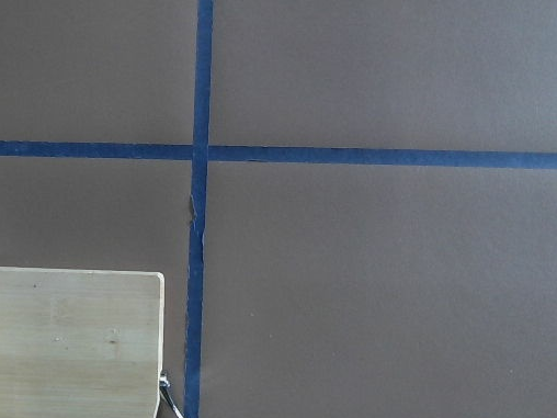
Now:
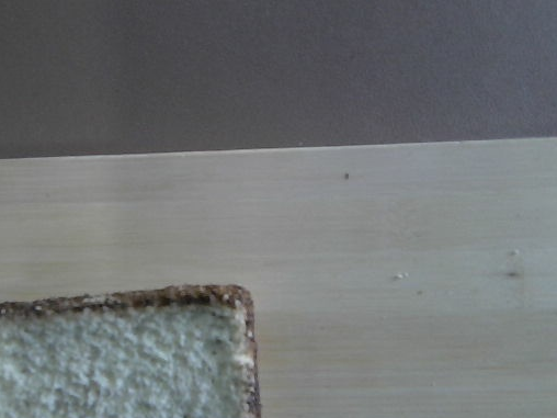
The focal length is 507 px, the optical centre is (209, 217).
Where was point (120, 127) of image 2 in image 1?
out of view
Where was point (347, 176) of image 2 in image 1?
[35, 285]
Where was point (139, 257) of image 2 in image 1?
out of view
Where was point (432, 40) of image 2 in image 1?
[95, 211]
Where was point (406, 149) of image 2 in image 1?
[66, 273]
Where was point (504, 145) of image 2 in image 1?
[115, 274]
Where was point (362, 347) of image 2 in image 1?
[36, 374]
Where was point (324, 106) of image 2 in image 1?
[36, 243]
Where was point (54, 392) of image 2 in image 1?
out of view
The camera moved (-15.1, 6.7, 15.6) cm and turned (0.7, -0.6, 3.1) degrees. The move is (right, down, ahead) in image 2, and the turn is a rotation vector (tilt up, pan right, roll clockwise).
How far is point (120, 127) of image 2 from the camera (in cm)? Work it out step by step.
Same point in image 1: out of view, so can't triangulate
Estimated depth ≈ 18.6 cm
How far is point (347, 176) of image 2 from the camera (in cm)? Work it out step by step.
Same point in image 1: (35, 285)
Lens distortion: small
Corrected for the turn = (35, 285) rotated by (-0.7, 0.6, -3.1) degrees = (45, 300)
Parallax in x = 45 − 347 = -302 px
Pixels from centre = 45 − 209 = -164 px
Depth = (focal length × move right − pixels from centre × move ahead) / parallax = (507 × (-15.1) − (-164) × 15.6) / (-302) = (-7655.7 − (-2558.4)) / (-302) = -5097.3 / (-302) = 16.9 cm
